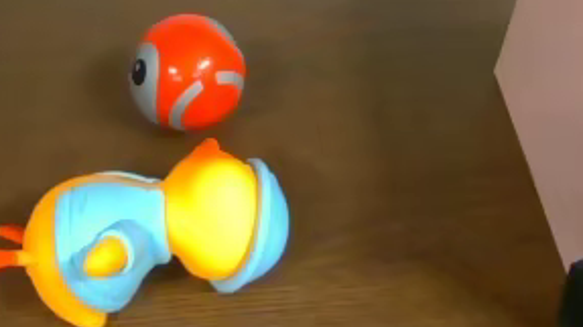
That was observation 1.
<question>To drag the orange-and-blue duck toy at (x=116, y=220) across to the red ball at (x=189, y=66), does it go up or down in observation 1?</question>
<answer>Up</answer>
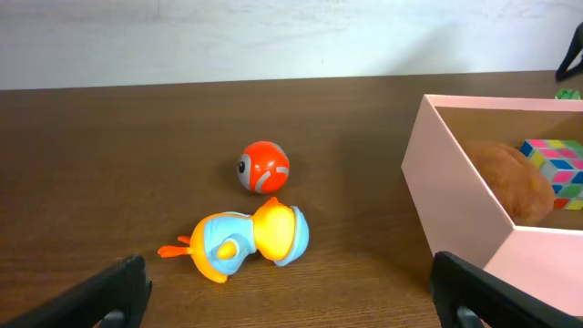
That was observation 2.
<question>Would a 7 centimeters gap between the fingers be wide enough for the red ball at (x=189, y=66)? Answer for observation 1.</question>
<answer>Yes</answer>
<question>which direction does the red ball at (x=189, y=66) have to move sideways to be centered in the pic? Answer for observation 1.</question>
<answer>Right</answer>
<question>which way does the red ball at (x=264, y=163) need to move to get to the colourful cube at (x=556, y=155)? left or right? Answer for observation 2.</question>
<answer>Right</answer>
